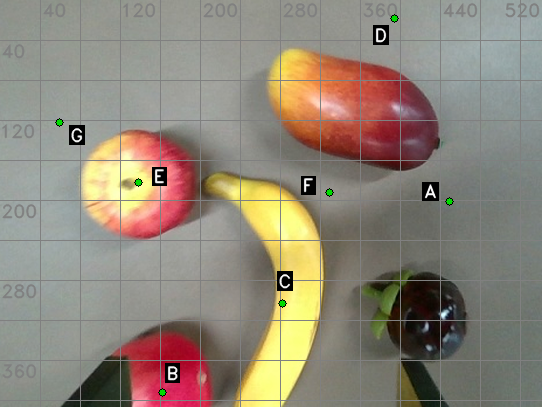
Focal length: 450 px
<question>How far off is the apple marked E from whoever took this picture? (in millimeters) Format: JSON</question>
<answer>{"value_mm": 280}</answer>
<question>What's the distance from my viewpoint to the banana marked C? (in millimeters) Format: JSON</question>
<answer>{"value_mm": 314}</answer>
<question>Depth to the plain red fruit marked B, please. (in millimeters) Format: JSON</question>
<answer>{"value_mm": 289}</answer>
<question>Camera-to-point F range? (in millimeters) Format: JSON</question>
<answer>{"value_mm": 342}</answer>
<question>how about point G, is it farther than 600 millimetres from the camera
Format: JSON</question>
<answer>{"value": false}</answer>
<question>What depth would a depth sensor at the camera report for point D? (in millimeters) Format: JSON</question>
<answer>{"value_mm": 331}</answer>
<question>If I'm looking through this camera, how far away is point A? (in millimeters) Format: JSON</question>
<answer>{"value_mm": 342}</answer>
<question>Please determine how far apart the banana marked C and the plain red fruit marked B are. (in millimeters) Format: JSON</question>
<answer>{"value_mm": 96}</answer>
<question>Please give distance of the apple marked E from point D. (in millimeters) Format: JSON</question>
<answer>{"value_mm": 218}</answer>
